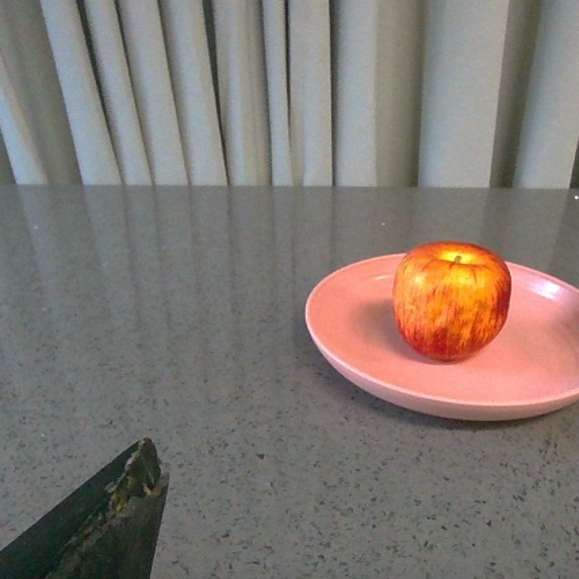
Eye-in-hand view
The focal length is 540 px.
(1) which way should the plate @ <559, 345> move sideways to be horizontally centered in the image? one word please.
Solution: left
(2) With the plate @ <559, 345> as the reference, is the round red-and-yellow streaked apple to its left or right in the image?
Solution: left
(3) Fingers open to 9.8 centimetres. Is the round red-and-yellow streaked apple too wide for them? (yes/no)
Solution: no
